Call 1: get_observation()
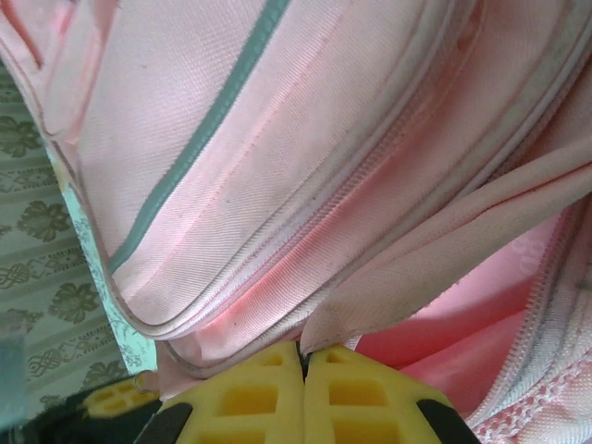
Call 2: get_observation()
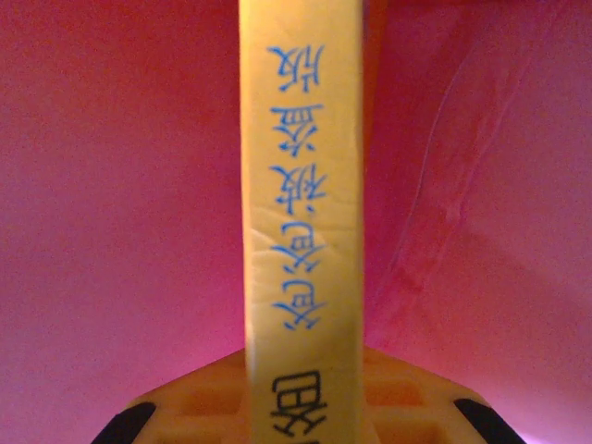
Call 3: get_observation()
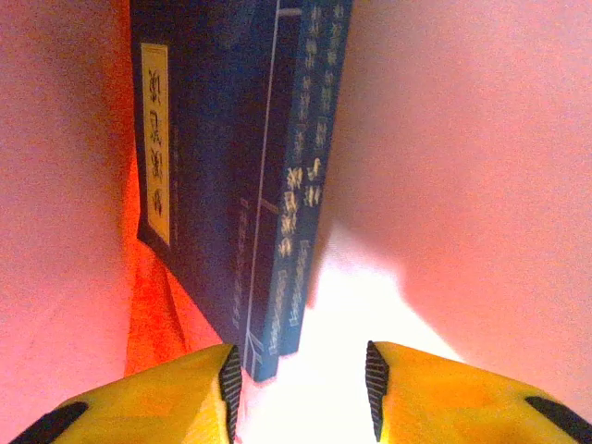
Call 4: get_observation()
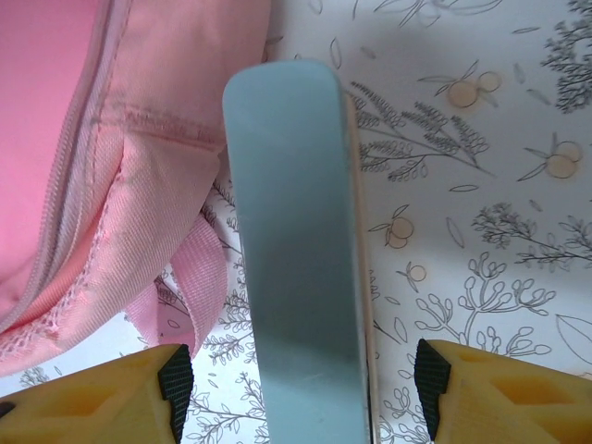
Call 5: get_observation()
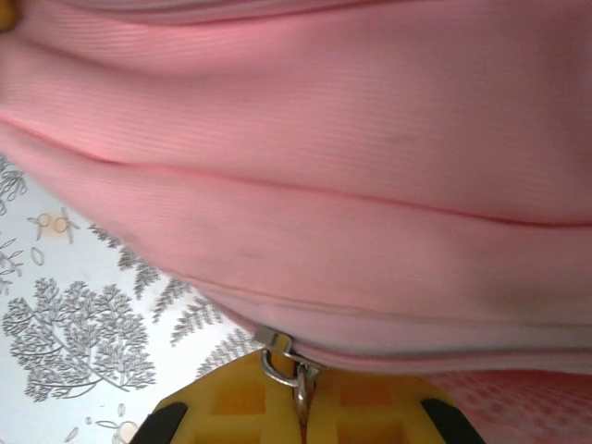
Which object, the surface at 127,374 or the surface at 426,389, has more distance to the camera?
The surface at 127,374

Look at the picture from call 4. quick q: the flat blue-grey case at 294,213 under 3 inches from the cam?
Nope

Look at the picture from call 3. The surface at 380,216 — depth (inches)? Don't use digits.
Four inches

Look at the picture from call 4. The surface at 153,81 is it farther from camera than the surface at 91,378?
Yep

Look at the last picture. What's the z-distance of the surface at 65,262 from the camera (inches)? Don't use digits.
Six inches

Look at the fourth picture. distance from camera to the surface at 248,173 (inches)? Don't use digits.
Four inches

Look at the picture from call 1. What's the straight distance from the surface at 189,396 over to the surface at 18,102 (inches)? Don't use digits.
Twenty-eight inches

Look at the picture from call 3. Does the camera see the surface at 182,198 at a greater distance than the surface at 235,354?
Yep

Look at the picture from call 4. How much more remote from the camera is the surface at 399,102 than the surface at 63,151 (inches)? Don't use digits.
Two inches

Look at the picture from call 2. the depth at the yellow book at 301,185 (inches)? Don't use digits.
Two inches

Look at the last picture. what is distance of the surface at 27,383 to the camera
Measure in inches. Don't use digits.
Six inches

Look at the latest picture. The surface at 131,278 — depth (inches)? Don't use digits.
Six inches

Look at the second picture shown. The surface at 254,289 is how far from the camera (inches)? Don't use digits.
Two inches

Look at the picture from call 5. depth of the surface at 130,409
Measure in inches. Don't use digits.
Six inches

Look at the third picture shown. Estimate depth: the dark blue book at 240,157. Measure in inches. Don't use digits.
Four inches

